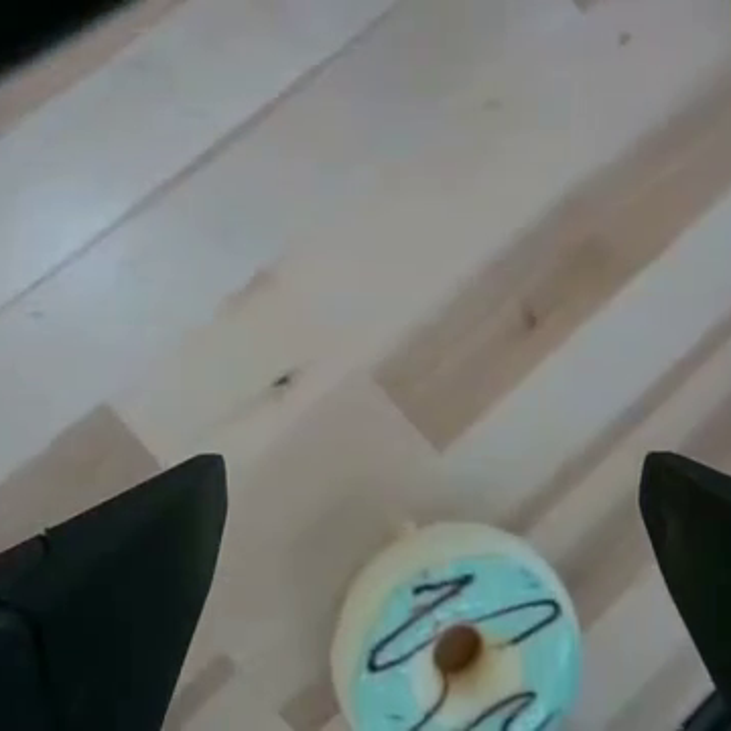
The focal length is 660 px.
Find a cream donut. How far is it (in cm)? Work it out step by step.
Pixel: (453, 650)
Endpoints: (338, 627), (577, 627)
Span in the image = 577 - 338 = 239 px
Physical span ≈ 7.9 cm
Distance = focal length · physical span / span in the image = 660 · 7.9 / 239 = 21.8 cm
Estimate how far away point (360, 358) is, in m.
0.233
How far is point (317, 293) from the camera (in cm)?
23.1
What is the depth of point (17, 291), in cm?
21.4
